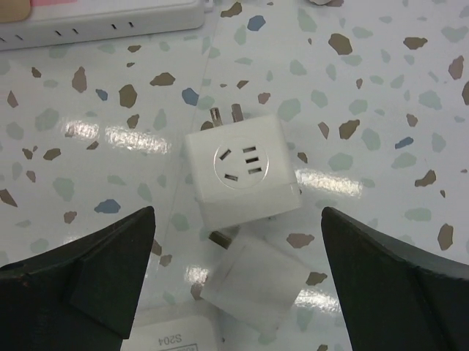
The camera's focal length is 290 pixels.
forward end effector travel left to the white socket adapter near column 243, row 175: 2.7 cm
